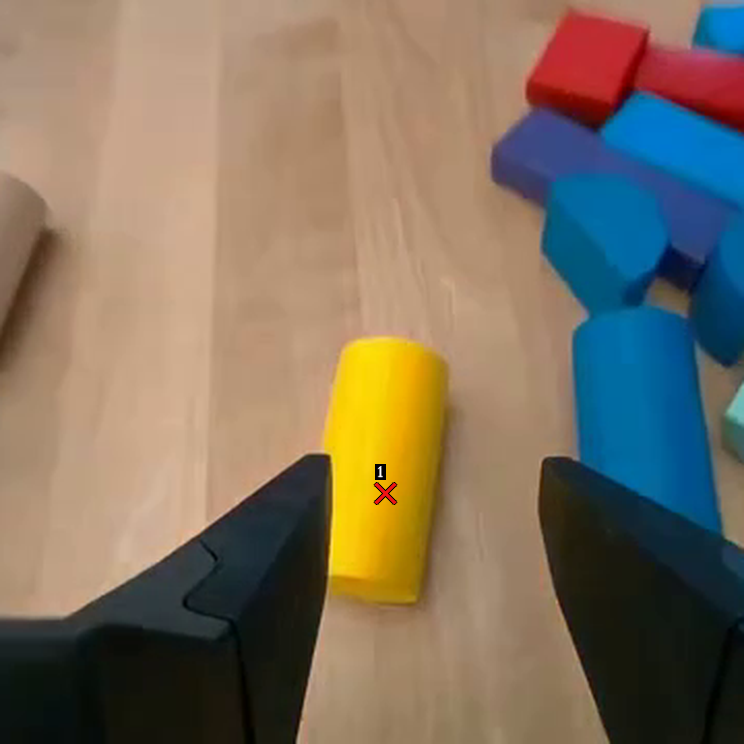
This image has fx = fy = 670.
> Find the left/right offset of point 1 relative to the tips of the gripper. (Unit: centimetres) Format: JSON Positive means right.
{"right_cm": -0.9}
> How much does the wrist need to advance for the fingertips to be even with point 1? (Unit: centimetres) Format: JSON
{"value_cm": 4.5}
